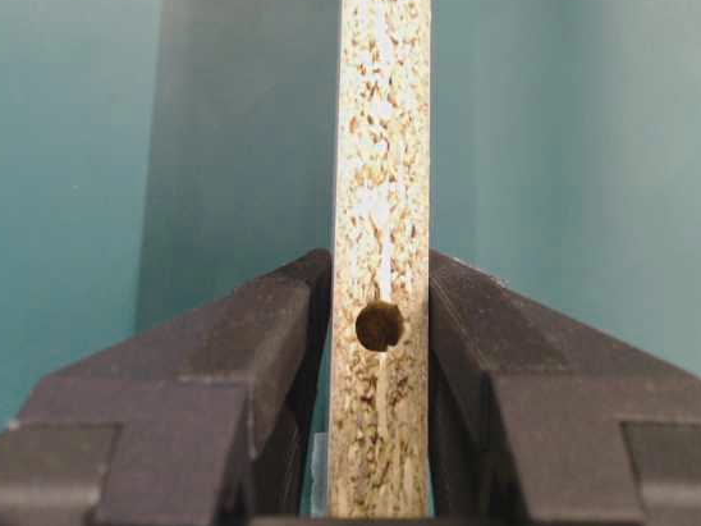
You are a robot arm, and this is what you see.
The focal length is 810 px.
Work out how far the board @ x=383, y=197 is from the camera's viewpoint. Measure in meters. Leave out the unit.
0.128
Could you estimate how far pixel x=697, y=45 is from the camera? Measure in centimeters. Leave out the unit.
18.8
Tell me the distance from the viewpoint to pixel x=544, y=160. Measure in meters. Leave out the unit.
0.182
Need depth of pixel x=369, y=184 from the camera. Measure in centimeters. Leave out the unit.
12.8
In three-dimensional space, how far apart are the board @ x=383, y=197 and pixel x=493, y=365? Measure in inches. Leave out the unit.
1.9
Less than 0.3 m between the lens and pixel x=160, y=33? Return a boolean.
true
